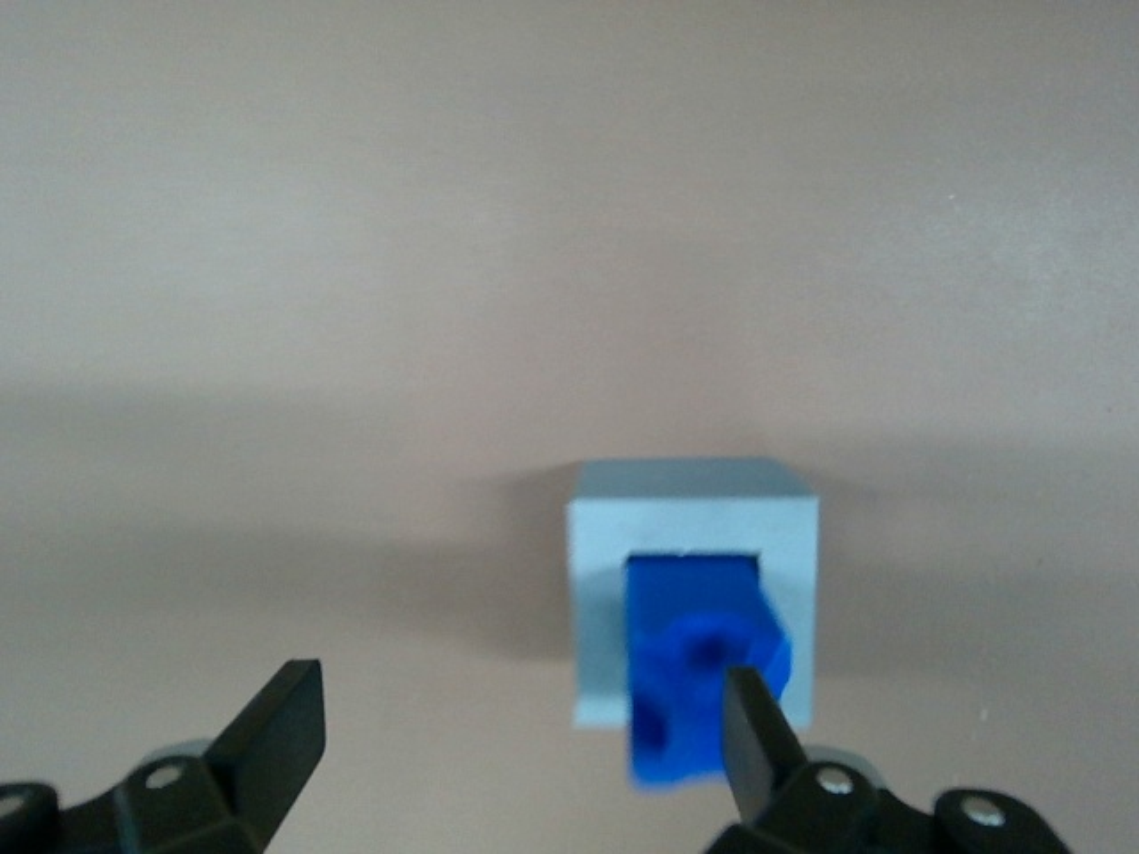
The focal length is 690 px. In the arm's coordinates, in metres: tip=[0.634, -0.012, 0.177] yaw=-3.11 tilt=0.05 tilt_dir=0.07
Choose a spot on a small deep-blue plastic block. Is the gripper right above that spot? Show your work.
Small deep-blue plastic block: pixel (702, 618)
Where the gripper would land: (568, 532)
Offset right in the image ≈ 0.045 m
Offset up in the image ≈ -0.016 m
Image right, in the arm's axes = (cos(yaw), sin(yaw)) = (cos(-3.11), sin(-3.11)) = (-1.000, -0.032)
Image up, in the arm's axes = (-sin(yaw), cos(yaw)) = (0.032, -1.000)
Move = offset right · image right + offset up · image up = 0.045 · (-1.000, -0.032) + (-0.016) · (0.032, -1.000) = (-0.046, 0.015) m
Goal = tip + move = (0.634, -0.012) + (-0.046, 0.015) = (0.588, 0.003) m
Distance to move = √((-0.046)² + 0.015²) = 0.048 m
Lined up (within 0.02 m)? 0.048 ≥ 0.02, so no
